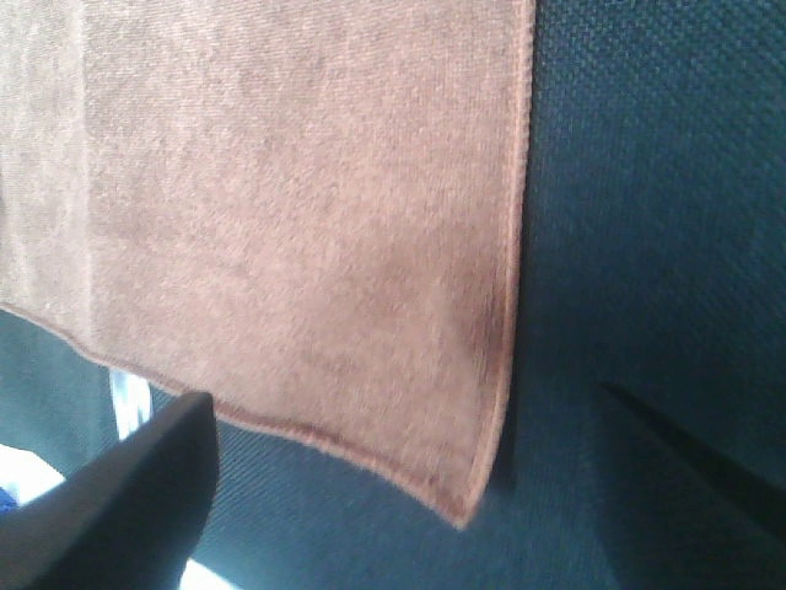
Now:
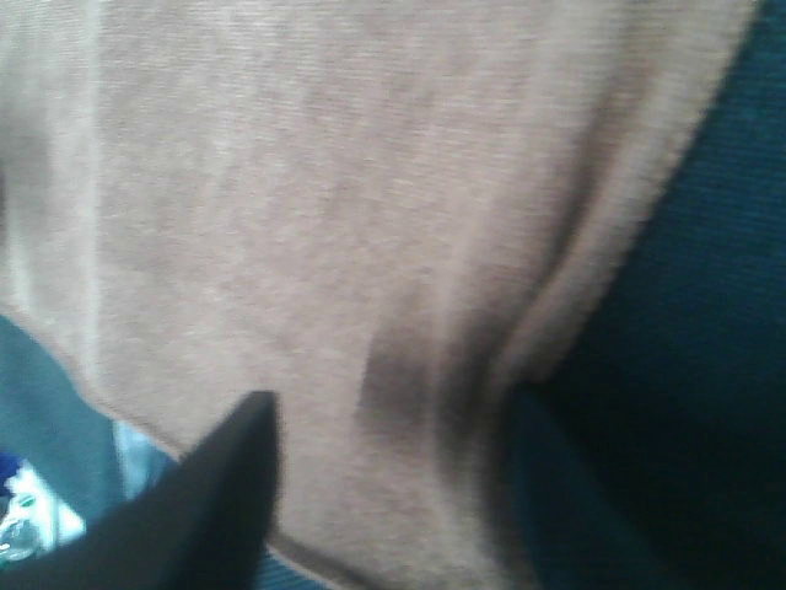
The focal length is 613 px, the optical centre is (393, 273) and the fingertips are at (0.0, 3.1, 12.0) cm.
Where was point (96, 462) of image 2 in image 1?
[89, 413]
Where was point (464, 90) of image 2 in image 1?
[344, 51]
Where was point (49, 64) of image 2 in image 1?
[38, 90]
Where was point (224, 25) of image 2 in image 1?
[176, 36]
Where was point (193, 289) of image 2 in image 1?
[165, 246]
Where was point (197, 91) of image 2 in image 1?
[160, 88]
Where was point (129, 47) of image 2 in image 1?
[107, 61]
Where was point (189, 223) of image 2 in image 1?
[159, 192]
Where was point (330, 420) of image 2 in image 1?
[280, 315]
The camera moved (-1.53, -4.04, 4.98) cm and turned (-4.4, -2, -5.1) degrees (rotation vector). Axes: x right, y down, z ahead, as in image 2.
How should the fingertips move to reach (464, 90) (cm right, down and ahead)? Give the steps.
Same point in image 1: (344, 51)
Lens distortion: small
Corrected for the turn = (344, 51) rotated by (4.4, 2, 5.1) degrees = (387, -6)
Parallax in y = -6 - 90 = -96 px
Pixels from centre = -6 - 273 = -279 px
Depth = (focal length * move down - pixels from centre * move ahead) / parallax = (613 * (-4.04) - (-279) * 4.98) / (-96) = (-2476.52 - (-1389.42)) / (-96) = -1087.1 / (-96) = 11.3 cm
Right of the camera = (x - centre x) * depth / focal length = (464 - 393) * 11.3 / 613 = 1.3 cm
Down from the camera = (y - centre y) * depth / focal length = (90 - 273) * 11.3 / 613 = -3.4 cm
Offset = (right, down, depth) - fingertips = (1.3, -3.4, 11.3) - (0.0, 3.1, 12.0) = (1.3, -6.5, -0.7) cm
Is that point where the fingertips would close? no
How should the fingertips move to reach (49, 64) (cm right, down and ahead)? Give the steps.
Same point in image 1: (38, 90)
Lens distortion: small
Corrected for the turn = (38, 90) rotated by (4.4, 2, 5.1) degrees = (76, 11)
Parallax in y = 11 - 64 = -53 px
Pixels from centre = 11 - 273 = -262 px
Depth = (focal length * move down - pixels from centre * move ahead) / parallax = (613 * (-4.04) - (-262) * 4.98) / (-53) = (-2476.52 - (-1304.76)) / (-53) = -1171.76 / (-53) = 22.1 cm
Right of the camera: about -12.2 cm
Down from the camera: about -7.4 cm
Offset = (right, down, depth) - fingertips = (-12.2, -7.4, 22.1) - (0.0, 3.1, 12.0) = (-12.2, -10.5, 10.1) cm
Is that point where the fingertips would close? no
